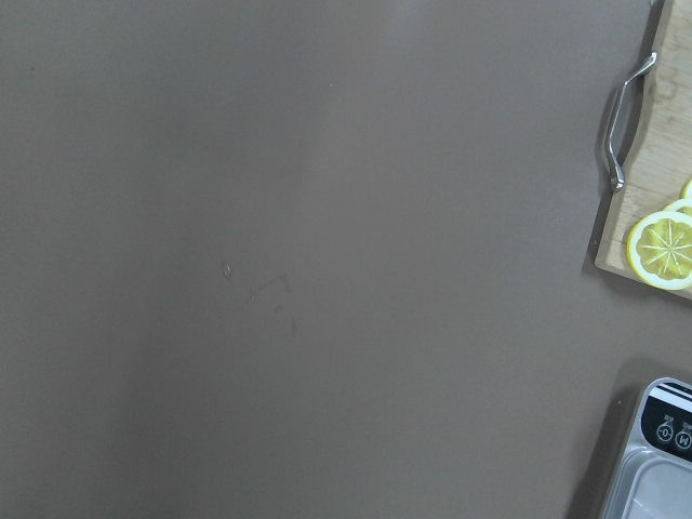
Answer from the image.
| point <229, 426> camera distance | 363 mm |
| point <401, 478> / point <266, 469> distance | 98 mm |
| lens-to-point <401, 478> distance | 365 mm |
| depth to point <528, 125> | 394 mm |
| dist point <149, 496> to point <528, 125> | 395 mm |
